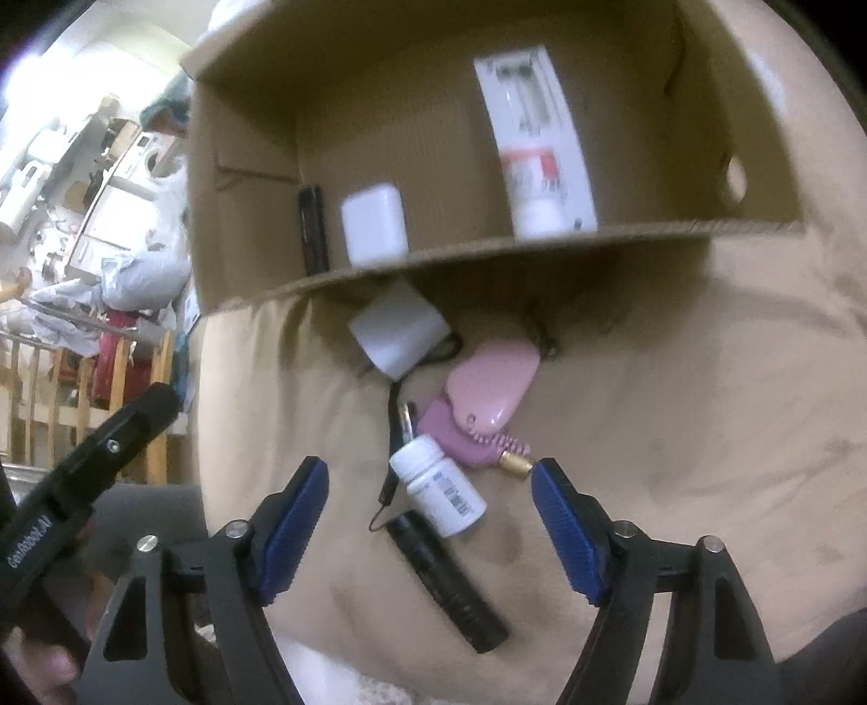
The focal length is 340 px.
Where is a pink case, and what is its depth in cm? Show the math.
Position in the image: (486, 388)
Edges: (461, 428), (512, 340)
Apparent size = sqrt((512 - 461)**2 + (428 - 340)**2) = 102 px
Actual size ~ 4.9 cm
Depth = focal length * actual size / apparent size = 340 * 4.9 / 102 = 16.3 cm
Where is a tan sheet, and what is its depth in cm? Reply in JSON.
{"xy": [703, 397], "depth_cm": 11.6}
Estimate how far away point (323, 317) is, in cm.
22.7
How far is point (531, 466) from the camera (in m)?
0.149
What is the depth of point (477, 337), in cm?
17.3
